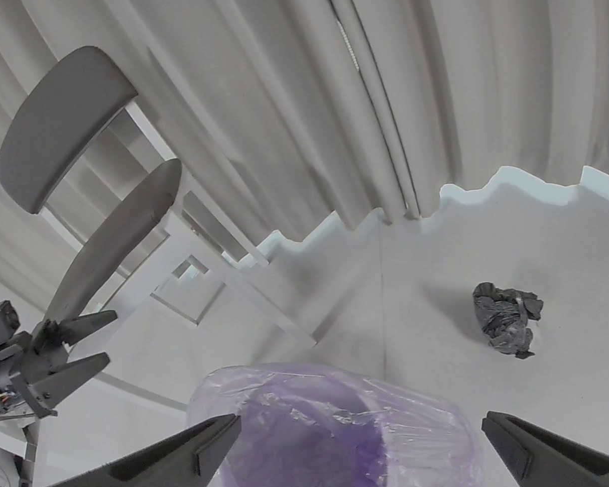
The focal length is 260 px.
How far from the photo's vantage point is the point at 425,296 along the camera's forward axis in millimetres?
514

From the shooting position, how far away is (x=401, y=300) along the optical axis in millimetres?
541

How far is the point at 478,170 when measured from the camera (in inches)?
22.21

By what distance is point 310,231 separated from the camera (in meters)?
0.832

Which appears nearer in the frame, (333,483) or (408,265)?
(333,483)

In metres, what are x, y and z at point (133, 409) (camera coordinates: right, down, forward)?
(-0.666, 0.567, 0.770)

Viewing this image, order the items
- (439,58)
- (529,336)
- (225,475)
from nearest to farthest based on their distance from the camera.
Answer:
(225,475) → (529,336) → (439,58)

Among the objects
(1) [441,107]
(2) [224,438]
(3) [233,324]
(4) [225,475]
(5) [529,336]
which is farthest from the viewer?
(3) [233,324]

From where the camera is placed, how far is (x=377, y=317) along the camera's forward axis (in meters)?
0.543

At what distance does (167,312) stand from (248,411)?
645mm

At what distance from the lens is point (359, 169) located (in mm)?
678

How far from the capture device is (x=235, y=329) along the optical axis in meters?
0.756

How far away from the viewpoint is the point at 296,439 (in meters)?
0.320

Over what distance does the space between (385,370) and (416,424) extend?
28.4cm

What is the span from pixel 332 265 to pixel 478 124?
513 millimetres

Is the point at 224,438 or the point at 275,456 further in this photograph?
the point at 275,456

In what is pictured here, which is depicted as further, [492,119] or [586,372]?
[492,119]

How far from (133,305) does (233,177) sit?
0.538m

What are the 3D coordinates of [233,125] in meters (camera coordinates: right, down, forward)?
(-0.176, -0.282, 0.616)

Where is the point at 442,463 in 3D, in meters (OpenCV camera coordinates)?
(0.112, 0.188, 0.152)

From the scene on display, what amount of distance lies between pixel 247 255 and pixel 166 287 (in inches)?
20.50

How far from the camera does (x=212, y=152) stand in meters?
0.755

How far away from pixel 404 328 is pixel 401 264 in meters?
0.172
